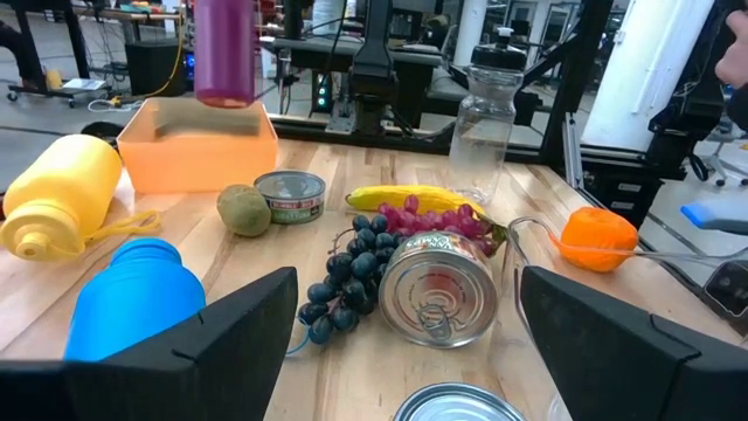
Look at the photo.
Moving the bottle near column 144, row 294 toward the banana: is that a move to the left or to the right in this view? right
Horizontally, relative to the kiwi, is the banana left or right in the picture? right
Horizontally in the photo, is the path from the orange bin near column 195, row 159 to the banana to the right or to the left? right
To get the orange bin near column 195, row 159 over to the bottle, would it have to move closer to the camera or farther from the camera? closer
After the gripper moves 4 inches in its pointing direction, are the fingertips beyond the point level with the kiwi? no
